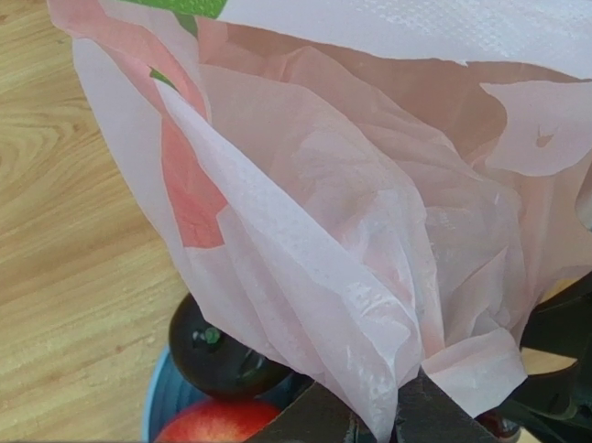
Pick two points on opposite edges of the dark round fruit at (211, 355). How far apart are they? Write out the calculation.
Real size ≈ 5.4 cm
Edges: (170, 325), (262, 393)
Apparent size = √((262 − 170)² + (393 − 325)²) = 114 px
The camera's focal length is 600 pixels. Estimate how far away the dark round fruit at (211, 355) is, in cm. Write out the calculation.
Distance = focal length × real size / apparent size = 600 × 5.4 / 114 = 28.4 cm
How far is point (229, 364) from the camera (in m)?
0.272
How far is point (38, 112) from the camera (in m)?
0.336
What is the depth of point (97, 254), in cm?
33.7
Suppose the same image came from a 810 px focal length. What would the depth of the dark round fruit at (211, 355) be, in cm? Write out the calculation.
Distance = focal length × real size / apparent size = 810 × 5.4 / 114 = 38.4 cm
